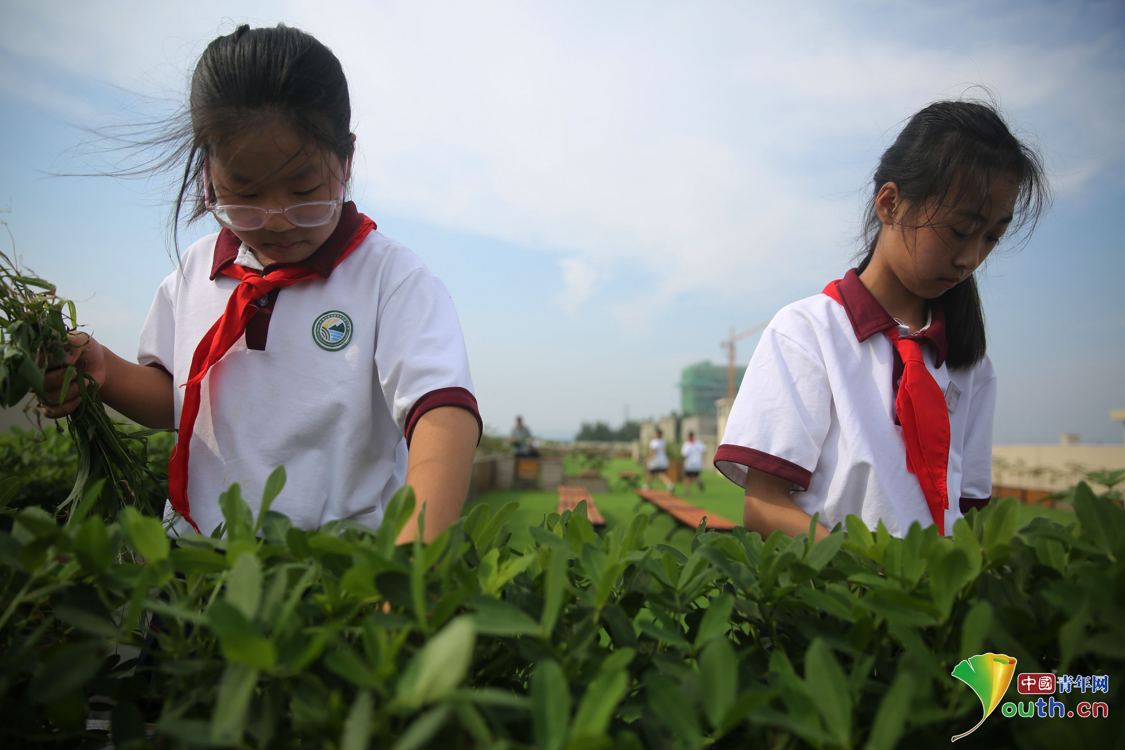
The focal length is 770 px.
### How far are the maroon sleeve cuff at column 763, row 463 and the girl with ponytail at column 890, row 344 from each other, in mm? Just the number.
229

### For this photo, is the white polo shirt at column 309, row 375 or the girl with ponytail at column 890, row 344 closer to the camera?
white polo shirt

### Actual length of the white eyeglasses at column 263, row 214, please. Use mm. Just the number.
128

### Estimate the true distance between the white eyeglasses at column 263, row 214 and the white polo shirt at column 309, row 375. Use mm. Just the number.
160

